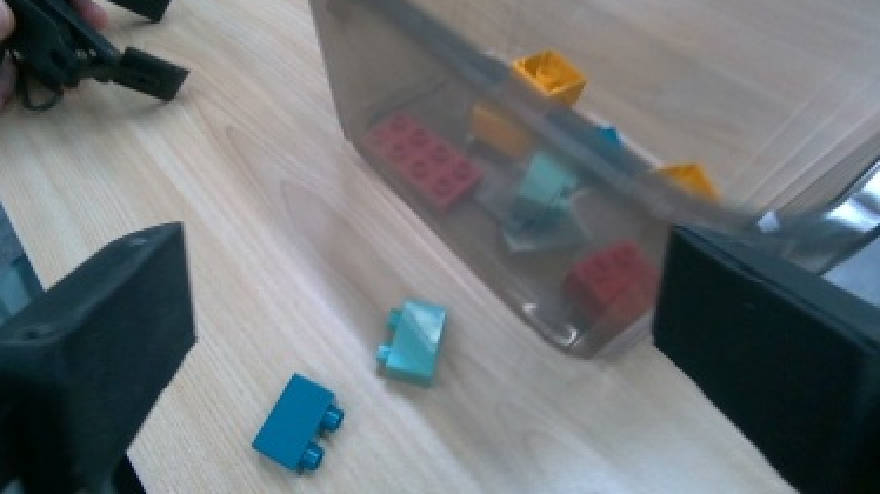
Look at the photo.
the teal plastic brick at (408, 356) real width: 1.9 cm
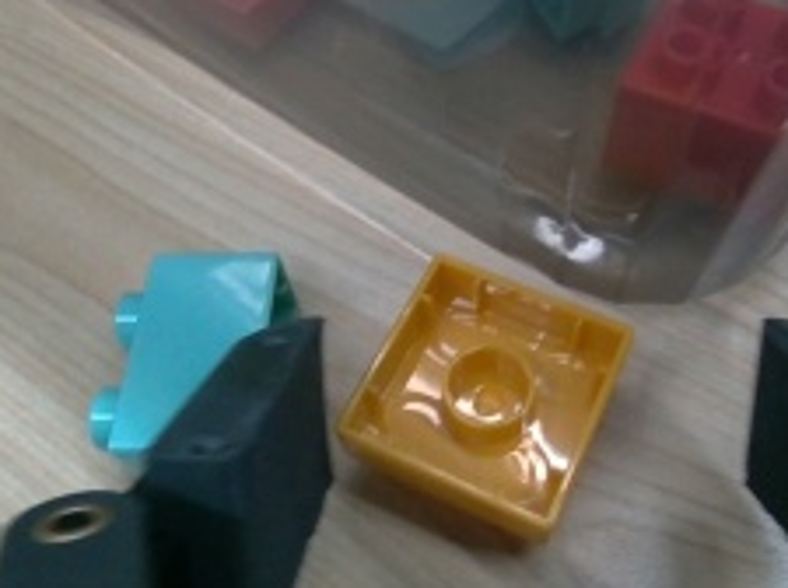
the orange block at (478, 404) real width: 3.1 cm
